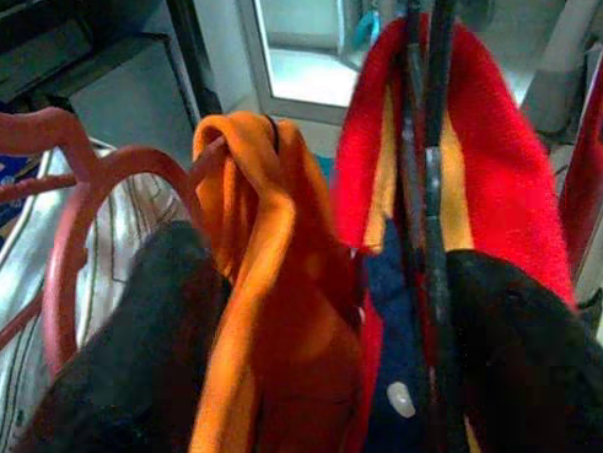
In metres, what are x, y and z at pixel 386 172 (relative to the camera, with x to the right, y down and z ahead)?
(0.024, -0.015, 0.142)

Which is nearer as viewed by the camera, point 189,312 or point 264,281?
point 189,312

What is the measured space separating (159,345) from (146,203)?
19.3 cm

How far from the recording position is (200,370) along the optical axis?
7.7 cm

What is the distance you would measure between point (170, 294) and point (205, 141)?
0.174 m

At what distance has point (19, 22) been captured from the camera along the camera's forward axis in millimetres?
894

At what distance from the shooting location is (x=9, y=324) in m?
0.208

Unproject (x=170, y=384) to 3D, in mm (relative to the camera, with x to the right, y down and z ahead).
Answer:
(-18, 21, 66)

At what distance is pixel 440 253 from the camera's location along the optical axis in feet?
0.328

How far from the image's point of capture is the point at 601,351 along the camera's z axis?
0.227 feet

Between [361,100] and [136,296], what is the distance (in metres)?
0.102

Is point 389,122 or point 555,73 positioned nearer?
point 389,122

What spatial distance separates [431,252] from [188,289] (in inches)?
1.95

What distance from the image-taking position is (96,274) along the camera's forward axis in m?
0.224

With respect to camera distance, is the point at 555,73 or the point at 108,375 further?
the point at 555,73

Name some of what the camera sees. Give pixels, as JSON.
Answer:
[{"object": "orange shirt", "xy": [265, 340]}]

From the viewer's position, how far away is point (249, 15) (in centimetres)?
144.6

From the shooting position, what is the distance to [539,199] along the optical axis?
130mm
